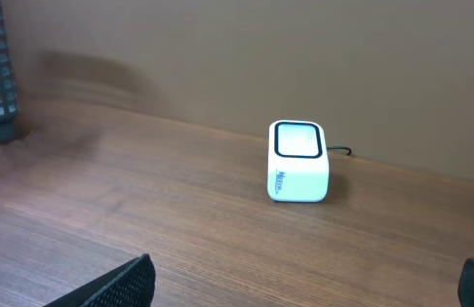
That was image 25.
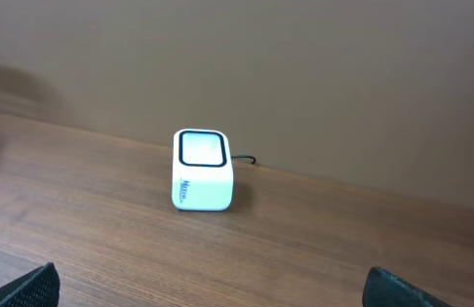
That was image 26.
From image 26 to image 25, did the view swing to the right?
no
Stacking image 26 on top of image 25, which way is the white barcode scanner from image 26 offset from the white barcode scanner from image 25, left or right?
left
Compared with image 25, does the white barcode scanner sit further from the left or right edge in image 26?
right
